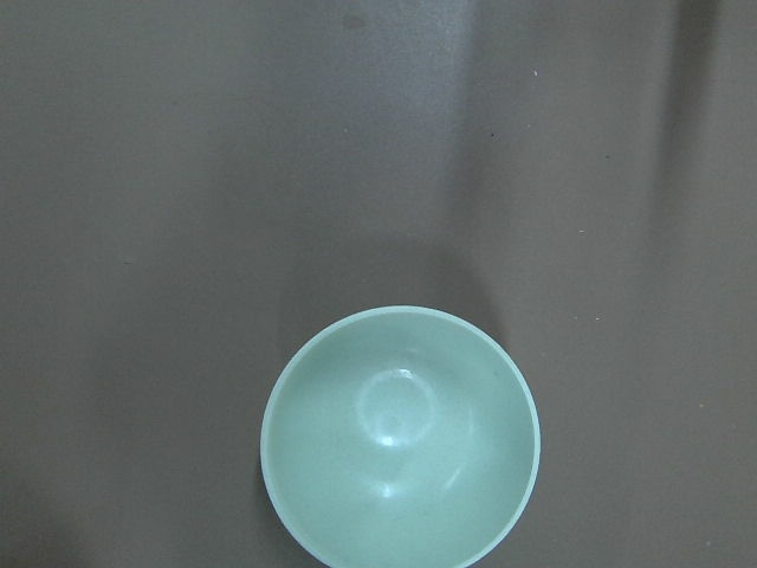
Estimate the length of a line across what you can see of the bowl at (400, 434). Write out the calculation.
Actual size ≈ 13.4 cm
Opposite edges: (261, 437), (538, 437)
Apparent size = 538 - 261 = 277 px
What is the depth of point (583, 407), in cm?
32.6
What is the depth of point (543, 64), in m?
0.321
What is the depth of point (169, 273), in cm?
31.3
